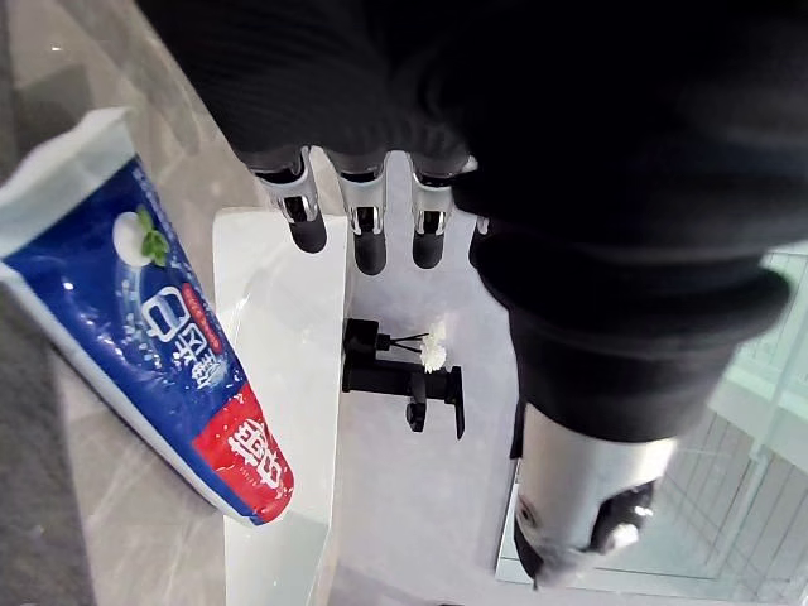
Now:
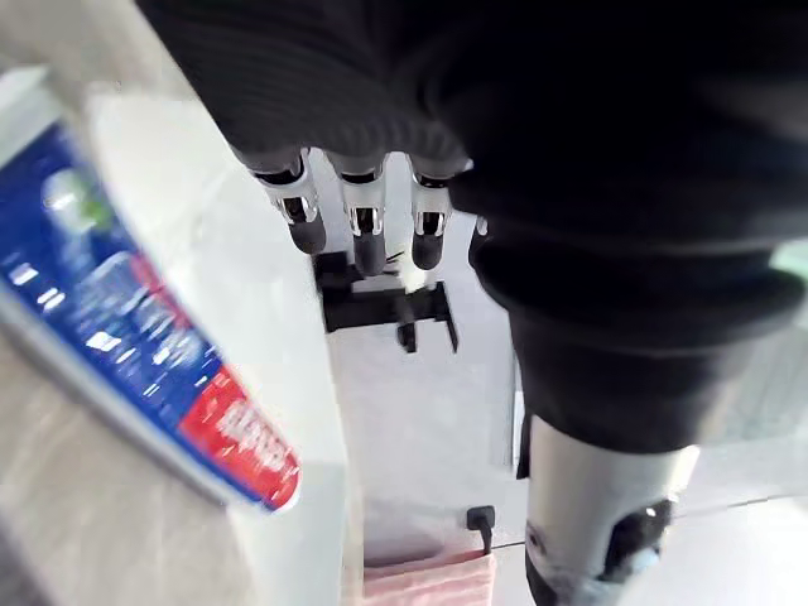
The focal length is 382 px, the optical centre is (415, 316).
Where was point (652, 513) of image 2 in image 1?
on the gripper
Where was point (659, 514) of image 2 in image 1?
on the gripper
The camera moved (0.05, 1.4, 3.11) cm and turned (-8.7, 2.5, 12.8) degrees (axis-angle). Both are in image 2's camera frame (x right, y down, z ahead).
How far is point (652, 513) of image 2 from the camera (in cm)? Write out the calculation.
Match in image 1: it moves with the camera, so can't triangulate
Estimated depth ≈ 7.4 cm
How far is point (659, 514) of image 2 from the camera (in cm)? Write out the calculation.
Match in image 1: it moves with the camera, so can't triangulate
Estimated depth ≈ 7.9 cm
